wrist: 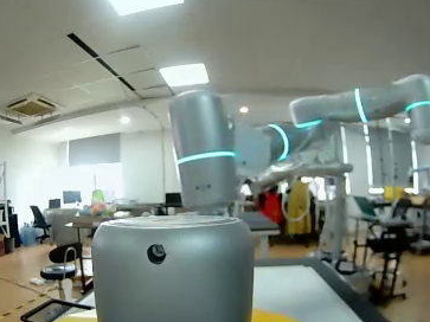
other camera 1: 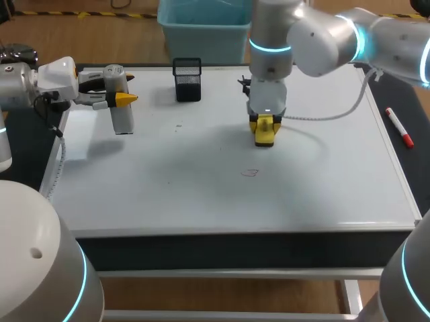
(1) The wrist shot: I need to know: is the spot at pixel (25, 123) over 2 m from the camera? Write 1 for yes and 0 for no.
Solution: 1
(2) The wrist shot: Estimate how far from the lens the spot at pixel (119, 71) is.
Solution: 3.1 m
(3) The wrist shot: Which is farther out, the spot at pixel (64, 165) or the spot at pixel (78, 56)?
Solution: the spot at pixel (64, 165)
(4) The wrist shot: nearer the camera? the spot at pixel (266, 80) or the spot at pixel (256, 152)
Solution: the spot at pixel (256, 152)
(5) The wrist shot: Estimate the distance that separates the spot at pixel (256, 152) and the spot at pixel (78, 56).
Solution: 2.8 m
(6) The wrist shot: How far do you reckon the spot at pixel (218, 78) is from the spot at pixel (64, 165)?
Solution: 3.9 m
